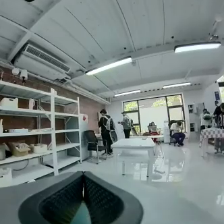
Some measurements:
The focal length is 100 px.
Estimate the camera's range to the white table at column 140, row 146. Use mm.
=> 1292
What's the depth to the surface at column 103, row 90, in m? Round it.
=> 4.45
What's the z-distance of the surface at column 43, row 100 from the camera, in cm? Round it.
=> 221
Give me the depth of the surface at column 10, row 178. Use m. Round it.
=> 0.80
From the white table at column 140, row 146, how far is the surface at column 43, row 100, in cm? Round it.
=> 241
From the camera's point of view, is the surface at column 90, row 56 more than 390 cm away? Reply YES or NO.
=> NO
